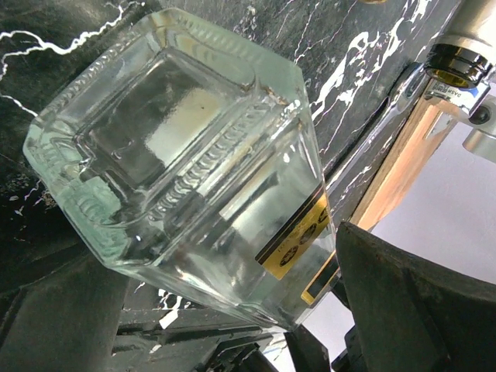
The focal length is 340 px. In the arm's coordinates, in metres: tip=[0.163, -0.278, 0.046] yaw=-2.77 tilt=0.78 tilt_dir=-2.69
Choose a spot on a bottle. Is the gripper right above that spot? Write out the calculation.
Bottle: at (170, 149)
Where the gripper would land: (235, 229)
Error right in the picture ≈ -0.027 m
Error up in the picture ≈ 0.065 m
Picture right, in the arm's axes = (cos(yaw), sin(yaw)) = (cos(-2.77), sin(-2.77)) = (-0.932, -0.363)
Picture up, in the arm's axes = (-sin(yaw), cos(yaw)) = (0.363, -0.932)
Move = error right × picture right + error up × picture up = -0.027 × (-0.932, -0.363) + 0.065 × (0.363, -0.932) = (0.049, -0.051) m
Target = tip + move = (0.163, -0.278) + (0.049, -0.051) = (0.212, -0.329) m
Length of the move = √(0.049² + (-0.051)²) = 0.071 m
Lined up (within 0.02 m)? 0.071 ≥ 0.02, so no
